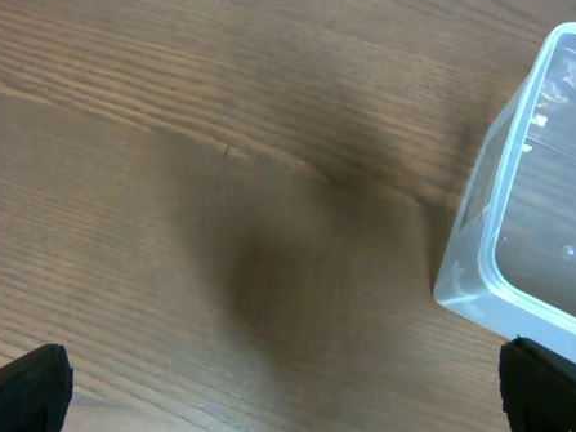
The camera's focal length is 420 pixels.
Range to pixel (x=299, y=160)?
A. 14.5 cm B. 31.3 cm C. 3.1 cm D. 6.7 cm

B

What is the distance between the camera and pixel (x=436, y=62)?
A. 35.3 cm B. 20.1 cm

A

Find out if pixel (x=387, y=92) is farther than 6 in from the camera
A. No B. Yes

B

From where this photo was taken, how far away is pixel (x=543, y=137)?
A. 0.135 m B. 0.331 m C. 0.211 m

B

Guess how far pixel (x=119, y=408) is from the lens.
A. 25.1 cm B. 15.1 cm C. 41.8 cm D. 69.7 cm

A

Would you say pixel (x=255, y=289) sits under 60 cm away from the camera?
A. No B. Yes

B

